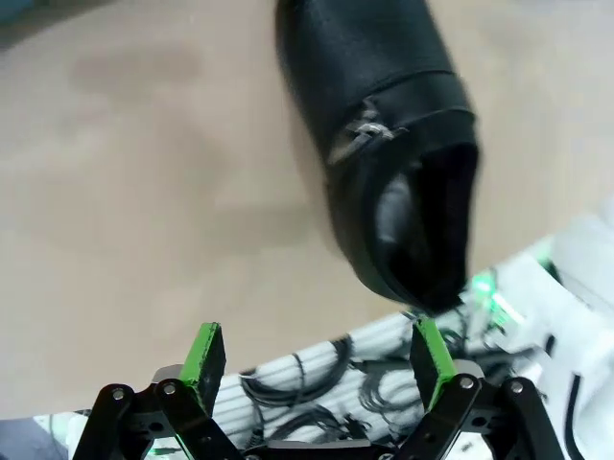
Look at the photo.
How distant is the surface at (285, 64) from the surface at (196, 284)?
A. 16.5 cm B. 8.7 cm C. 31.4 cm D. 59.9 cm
A. 16.5 cm

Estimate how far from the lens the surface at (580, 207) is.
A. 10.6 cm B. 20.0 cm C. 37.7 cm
C. 37.7 cm

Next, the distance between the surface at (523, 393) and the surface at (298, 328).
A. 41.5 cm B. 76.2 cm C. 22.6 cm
C. 22.6 cm

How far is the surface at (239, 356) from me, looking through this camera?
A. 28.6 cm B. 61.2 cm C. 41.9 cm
A. 28.6 cm

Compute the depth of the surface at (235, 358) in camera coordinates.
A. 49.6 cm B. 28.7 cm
B. 28.7 cm

